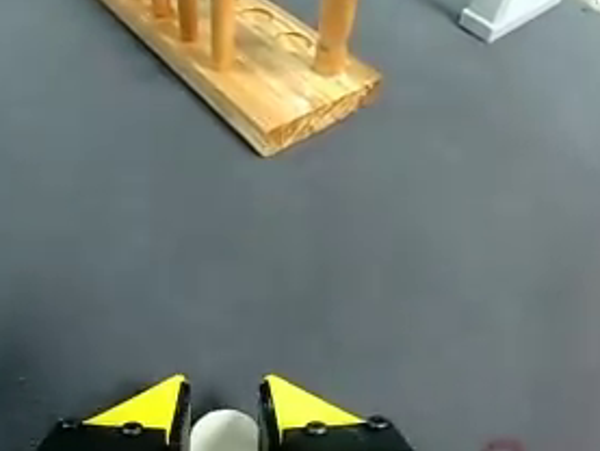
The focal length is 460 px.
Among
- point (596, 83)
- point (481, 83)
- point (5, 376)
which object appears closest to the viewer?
point (5, 376)

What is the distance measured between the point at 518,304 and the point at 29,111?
232 mm

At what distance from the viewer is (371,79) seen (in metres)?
0.20

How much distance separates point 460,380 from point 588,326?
6.6 centimetres

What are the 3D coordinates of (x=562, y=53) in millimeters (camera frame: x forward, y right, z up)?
(276, 195, 120)

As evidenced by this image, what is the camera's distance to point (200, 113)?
0.20 meters

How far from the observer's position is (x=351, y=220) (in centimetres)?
17.1

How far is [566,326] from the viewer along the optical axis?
0.15 metres

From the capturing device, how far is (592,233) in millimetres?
182

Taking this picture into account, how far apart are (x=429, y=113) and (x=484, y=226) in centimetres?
6.6

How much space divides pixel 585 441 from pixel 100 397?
16.8 cm

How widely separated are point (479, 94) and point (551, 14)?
7.11 inches

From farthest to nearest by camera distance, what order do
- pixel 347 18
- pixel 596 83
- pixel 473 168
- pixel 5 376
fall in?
pixel 596 83 → pixel 473 168 → pixel 347 18 → pixel 5 376

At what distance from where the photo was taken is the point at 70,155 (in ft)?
0.57

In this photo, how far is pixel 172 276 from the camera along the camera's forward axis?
150mm

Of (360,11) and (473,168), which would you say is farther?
(360,11)

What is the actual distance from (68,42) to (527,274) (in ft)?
0.86

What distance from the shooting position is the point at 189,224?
16.2cm

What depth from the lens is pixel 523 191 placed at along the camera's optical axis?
0.19 metres

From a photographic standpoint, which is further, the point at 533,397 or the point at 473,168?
the point at 473,168

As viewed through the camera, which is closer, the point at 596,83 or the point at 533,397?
the point at 533,397

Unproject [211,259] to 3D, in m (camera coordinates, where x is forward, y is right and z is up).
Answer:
(0.155, -0.030, -0.012)

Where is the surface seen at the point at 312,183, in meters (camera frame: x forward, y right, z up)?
(0.180, 0.005, 0.017)
